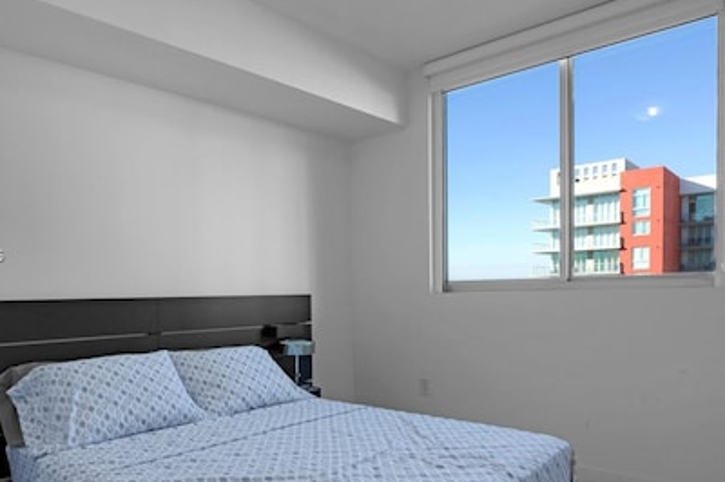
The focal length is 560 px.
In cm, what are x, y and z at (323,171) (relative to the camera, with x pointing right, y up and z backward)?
(-29, 52, -417)

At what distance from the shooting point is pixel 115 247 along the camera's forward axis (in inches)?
116

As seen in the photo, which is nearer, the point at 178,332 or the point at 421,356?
the point at 178,332

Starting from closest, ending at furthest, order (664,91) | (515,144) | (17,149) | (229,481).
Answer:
(229,481) < (17,149) < (664,91) < (515,144)

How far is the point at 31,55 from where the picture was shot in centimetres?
268

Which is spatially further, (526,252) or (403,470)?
(526,252)

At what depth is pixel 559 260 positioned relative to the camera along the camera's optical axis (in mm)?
3449

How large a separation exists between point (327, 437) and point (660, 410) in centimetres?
185

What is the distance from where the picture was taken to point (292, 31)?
318 centimetres

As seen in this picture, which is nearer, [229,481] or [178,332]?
[229,481]

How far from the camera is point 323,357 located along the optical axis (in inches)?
160

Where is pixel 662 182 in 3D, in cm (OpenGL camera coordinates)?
(164, 32, -311)

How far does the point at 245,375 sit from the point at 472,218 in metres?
1.94

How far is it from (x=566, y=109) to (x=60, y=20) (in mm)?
2742

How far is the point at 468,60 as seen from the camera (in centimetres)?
365

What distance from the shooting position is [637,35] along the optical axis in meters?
3.11

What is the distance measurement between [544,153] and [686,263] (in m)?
1.05

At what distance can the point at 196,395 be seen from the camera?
8.87 feet

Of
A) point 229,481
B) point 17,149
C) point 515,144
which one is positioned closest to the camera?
point 229,481

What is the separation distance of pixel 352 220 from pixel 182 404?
221cm

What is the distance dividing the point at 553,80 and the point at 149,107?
243cm

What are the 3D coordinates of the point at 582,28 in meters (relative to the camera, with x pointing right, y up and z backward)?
(1.24, 1.20, -3.22)

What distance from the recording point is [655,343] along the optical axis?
2.97m
